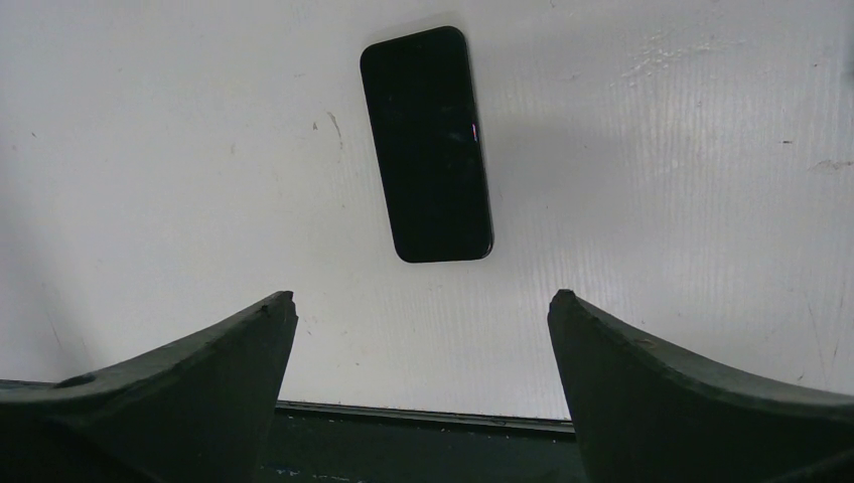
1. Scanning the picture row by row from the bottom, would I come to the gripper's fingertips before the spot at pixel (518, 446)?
No
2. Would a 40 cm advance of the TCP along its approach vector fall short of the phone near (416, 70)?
No
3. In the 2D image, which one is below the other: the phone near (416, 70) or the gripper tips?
The gripper tips
